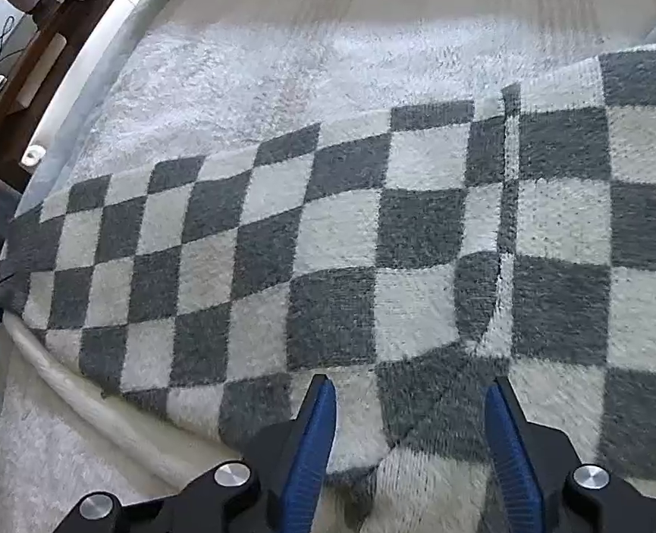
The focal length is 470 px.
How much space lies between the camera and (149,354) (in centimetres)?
26.4

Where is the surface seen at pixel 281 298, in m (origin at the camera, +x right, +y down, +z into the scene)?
(-0.023, 0.015, 0.229)

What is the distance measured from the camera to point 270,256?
0.791 ft

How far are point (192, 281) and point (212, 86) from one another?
0.189 m

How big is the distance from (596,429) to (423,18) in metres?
0.320

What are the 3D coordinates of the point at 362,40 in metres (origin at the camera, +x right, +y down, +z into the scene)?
(0.022, -0.176, 0.337)

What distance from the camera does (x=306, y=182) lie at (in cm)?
25.7

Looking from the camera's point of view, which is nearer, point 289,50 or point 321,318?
point 321,318

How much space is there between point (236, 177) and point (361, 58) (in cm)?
13.7

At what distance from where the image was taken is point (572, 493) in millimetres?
69

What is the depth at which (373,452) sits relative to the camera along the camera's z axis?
0.600 ft

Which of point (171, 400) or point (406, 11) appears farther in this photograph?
point (406, 11)

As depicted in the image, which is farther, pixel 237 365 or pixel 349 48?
pixel 349 48

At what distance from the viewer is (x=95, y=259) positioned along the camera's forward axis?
1.008ft

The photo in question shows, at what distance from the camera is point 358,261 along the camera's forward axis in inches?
8.65

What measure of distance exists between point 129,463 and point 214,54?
33.6 centimetres

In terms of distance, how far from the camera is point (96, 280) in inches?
11.84
